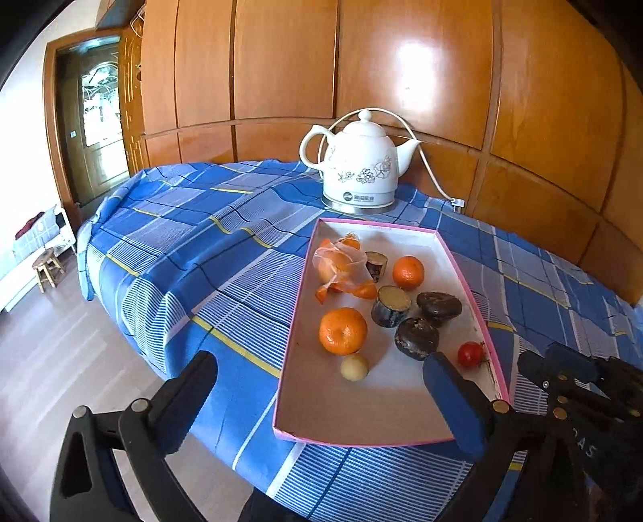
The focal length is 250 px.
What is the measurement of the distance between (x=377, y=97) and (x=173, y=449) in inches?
26.24

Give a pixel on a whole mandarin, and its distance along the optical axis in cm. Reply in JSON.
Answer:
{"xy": [343, 331], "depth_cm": 19.6}

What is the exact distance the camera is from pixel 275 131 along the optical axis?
25.39 inches

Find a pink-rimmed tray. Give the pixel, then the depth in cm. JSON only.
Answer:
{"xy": [442, 273], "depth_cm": 30.8}

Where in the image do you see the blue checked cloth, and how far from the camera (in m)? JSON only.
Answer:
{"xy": [193, 240], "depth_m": 0.341}

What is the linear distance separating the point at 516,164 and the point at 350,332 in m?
0.560

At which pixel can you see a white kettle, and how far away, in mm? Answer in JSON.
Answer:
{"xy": [359, 164], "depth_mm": 391}

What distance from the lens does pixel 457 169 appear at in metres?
0.474

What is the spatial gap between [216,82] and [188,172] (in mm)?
351

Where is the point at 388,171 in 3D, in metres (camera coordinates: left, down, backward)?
(-0.124, -0.195, -0.402)

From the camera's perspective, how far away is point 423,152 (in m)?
0.494

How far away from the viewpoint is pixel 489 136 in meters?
0.388

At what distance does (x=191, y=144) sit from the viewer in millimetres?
819

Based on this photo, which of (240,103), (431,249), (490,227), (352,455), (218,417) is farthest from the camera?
(240,103)

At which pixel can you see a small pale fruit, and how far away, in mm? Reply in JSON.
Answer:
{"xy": [354, 367], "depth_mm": 183}

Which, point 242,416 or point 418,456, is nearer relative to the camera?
point 418,456

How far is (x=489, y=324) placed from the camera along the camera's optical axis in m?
0.234

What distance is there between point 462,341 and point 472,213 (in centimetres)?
43.8

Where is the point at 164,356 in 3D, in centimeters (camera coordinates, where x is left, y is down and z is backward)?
(15.6, 7.7, -20.5)

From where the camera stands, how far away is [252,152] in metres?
0.725

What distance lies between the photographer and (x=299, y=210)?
45.1 centimetres

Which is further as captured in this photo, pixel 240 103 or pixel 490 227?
pixel 240 103
